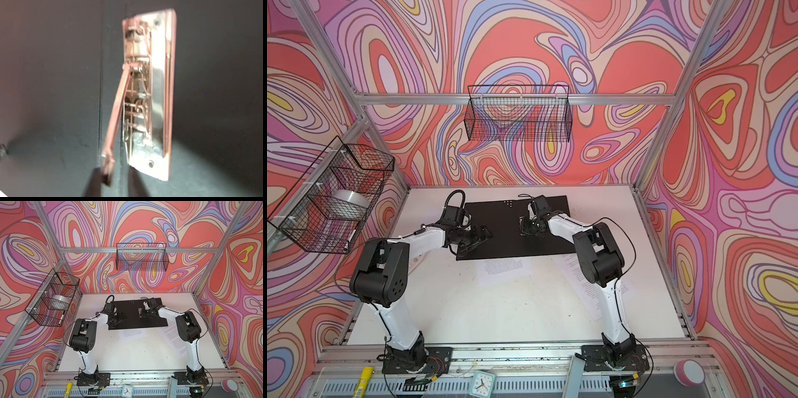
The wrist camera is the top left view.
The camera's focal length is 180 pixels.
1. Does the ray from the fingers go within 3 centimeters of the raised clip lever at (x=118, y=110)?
yes
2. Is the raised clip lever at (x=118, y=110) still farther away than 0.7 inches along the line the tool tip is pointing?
yes
